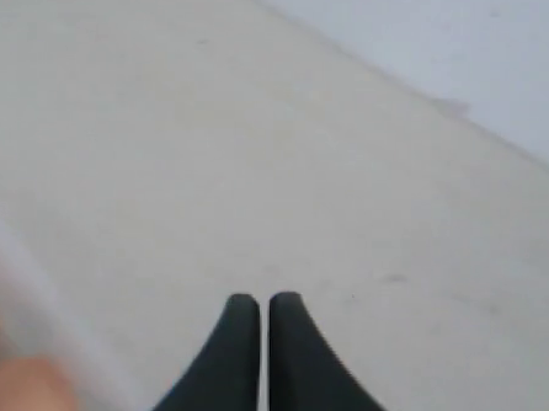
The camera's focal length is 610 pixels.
Which is more close to camera, the point at (355,23) or the point at (529,387)?

Looks like the point at (529,387).

checking depth order, the point at (86,240) or the point at (326,351) nearer the camera?

Going with the point at (326,351).

Estimate how far the point at (32,329) lies from the point at (86,240) in the physical scene.

I get 4.3 centimetres.

